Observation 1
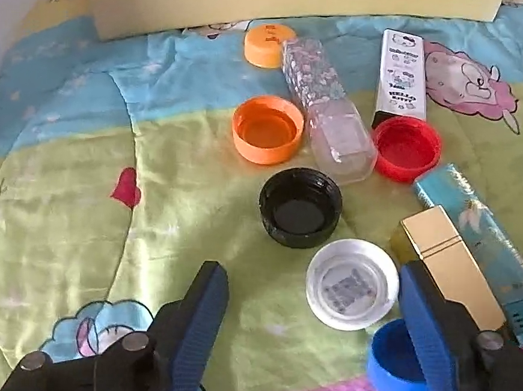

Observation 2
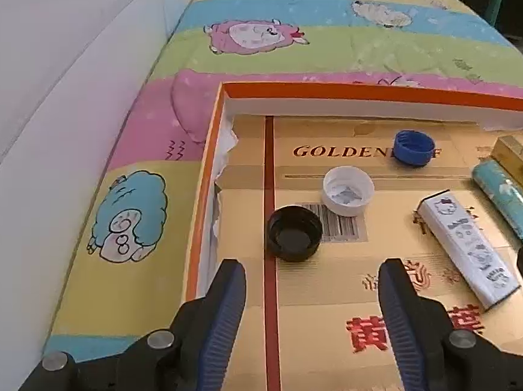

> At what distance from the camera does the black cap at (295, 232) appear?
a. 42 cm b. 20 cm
b.
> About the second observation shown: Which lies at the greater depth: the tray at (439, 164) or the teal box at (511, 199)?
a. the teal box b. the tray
b.
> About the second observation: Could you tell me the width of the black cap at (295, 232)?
3 cm
